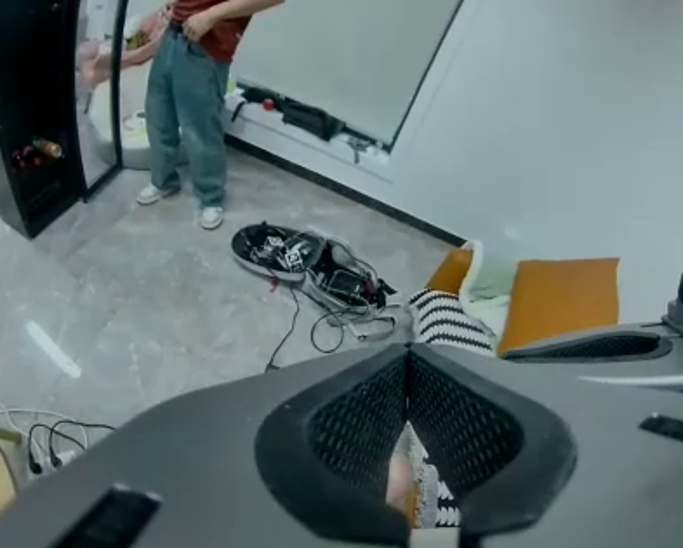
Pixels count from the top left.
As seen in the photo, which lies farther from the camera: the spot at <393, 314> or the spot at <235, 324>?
the spot at <393, 314>
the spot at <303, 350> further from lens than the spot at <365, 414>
yes
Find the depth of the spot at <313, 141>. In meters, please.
1.77 metres
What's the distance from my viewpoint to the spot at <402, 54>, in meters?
1.29 metres
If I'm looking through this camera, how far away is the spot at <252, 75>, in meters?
1.70 metres
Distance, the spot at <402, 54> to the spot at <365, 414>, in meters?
1.91 metres
